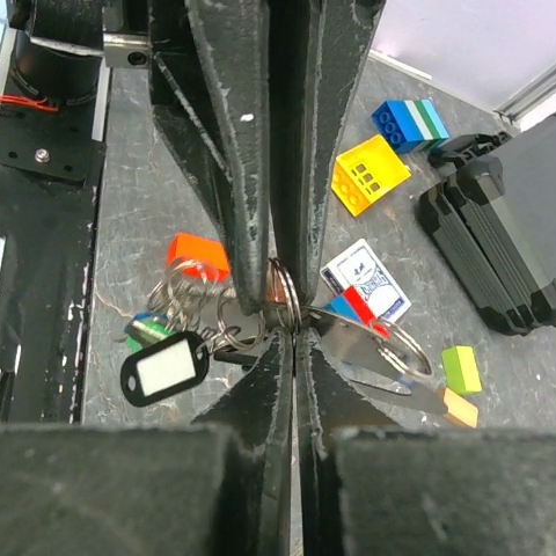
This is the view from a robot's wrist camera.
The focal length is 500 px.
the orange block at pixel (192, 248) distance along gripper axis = 20.5 cm
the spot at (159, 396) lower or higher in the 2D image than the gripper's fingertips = lower
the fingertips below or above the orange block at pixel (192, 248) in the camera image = below
